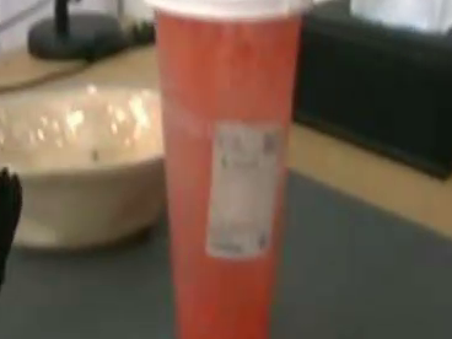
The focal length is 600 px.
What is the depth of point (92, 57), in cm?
86.8
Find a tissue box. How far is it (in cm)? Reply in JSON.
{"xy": [420, 100], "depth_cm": 56.8}
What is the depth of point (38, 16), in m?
1.23
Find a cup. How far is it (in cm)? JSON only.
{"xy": [227, 1], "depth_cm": 28.0}
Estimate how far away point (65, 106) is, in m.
0.54
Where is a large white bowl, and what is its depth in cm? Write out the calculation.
Pixel: (84, 145)
Edges: (43, 90), (52, 247)
Size in the image = √((52 − 43)² + (247 − 90)²) = 157 px
True size ≈ 12.8 cm
Depth = focal length × true size / size in the image = 600 × 12.8 / 157 = 48.9 cm
